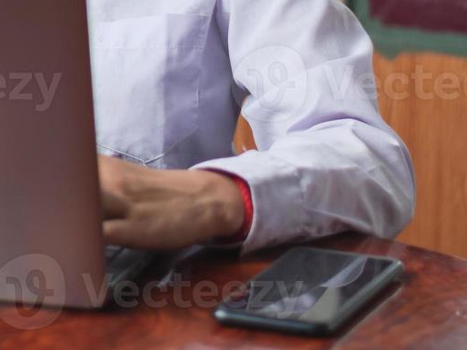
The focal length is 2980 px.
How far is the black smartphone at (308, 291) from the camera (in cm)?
184.4
